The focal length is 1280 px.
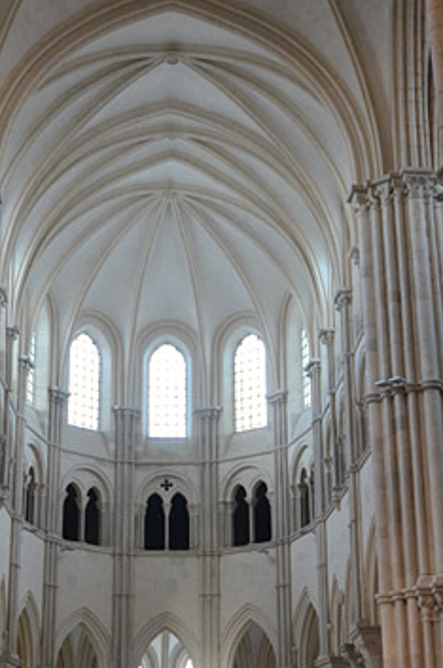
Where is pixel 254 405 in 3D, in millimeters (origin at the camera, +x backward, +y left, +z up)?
(-39660, -1018, -2225)

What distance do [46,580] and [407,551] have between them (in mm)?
15476

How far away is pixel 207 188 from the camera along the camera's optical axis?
36.8 meters

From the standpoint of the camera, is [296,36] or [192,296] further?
[192,296]

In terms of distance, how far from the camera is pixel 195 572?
125 ft

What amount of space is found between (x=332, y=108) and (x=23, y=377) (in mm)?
12235

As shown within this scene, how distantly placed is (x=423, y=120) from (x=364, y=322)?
4153 millimetres

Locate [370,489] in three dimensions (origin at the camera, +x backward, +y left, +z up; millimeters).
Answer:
(-28442, -3276, -3428)

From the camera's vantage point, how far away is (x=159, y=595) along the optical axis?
37.9 meters

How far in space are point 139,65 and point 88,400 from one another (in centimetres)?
1273

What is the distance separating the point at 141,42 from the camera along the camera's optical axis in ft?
97.5

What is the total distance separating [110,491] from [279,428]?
18.3 ft

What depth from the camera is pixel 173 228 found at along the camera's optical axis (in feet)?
127

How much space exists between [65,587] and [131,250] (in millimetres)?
10364

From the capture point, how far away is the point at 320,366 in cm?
3468

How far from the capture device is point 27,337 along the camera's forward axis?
118ft

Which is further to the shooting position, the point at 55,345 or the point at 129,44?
the point at 55,345

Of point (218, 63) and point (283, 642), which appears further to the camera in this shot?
point (283, 642)

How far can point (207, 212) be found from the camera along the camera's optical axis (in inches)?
1503

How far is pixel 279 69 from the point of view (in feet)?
94.8

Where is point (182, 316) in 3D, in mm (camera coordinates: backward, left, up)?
(-40480, 1234, 540)
